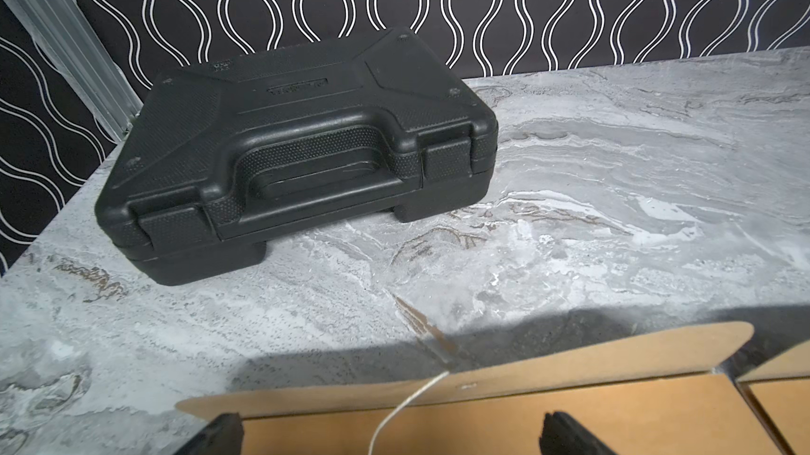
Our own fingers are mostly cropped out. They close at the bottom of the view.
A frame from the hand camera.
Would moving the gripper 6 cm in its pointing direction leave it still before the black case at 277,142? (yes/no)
Yes.
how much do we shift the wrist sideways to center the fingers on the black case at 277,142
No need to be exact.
Left: 7 cm.
